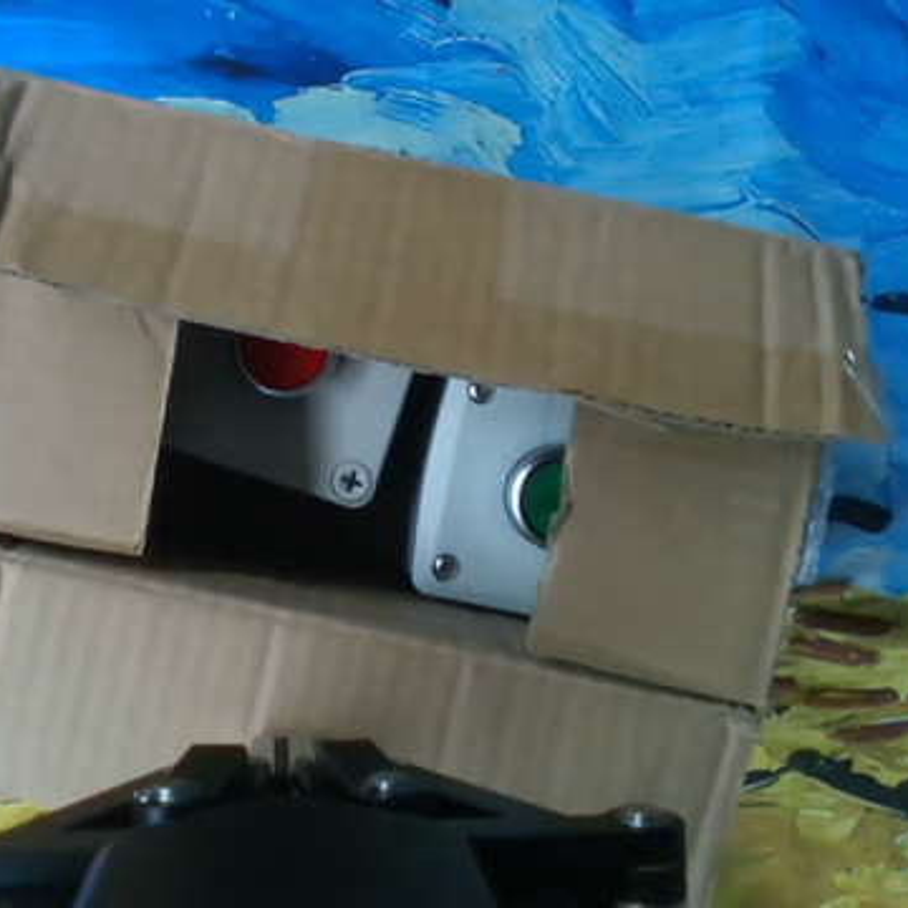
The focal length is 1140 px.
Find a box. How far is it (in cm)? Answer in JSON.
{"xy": [129, 215], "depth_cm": 24.8}
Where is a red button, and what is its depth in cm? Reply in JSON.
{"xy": [286, 366], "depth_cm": 31.2}
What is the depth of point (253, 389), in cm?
31.6
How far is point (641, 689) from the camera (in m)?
0.264
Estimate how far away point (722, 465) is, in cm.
26.3
